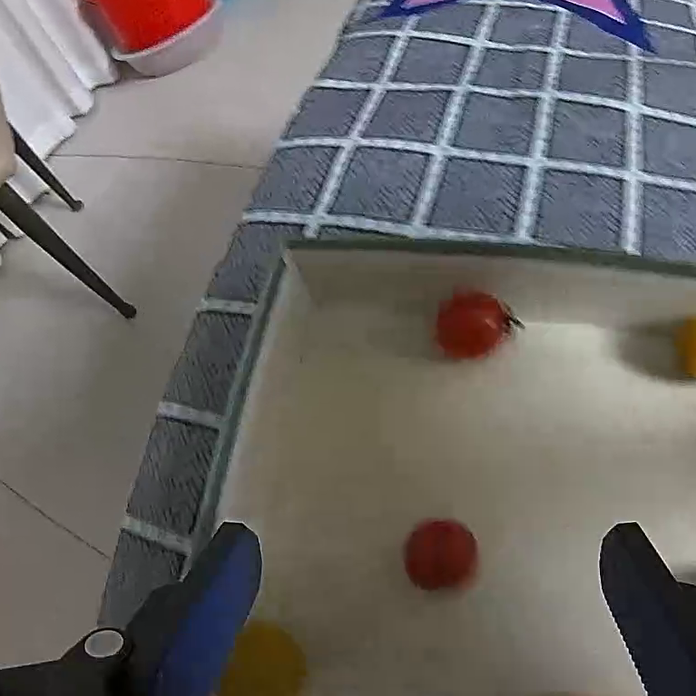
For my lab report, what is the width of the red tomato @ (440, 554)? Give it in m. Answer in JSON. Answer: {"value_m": 0.020}
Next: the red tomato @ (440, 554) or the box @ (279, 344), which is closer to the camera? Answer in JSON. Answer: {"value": "red tomato"}
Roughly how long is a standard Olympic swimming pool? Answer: An Olympic swimming pool is 50 meters long.
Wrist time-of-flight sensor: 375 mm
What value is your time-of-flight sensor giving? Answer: It reads 375 mm.
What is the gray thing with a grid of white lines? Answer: It is a checked cloth covering the surface under the box.
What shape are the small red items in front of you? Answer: They are round, like little balls.
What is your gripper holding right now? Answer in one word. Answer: Nothing
